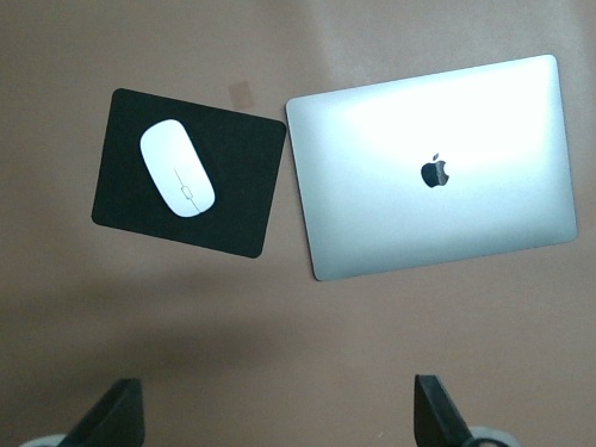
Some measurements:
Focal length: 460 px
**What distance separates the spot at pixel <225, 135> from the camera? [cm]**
53.1 centimeters

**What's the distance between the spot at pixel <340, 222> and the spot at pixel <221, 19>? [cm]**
26.7 centimeters

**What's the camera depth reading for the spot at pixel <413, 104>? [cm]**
51.0 centimeters

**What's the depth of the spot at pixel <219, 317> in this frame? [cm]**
55.9 centimeters

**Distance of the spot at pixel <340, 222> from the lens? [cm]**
53.1 centimeters

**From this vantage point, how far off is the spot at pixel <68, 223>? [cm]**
55.8 centimeters

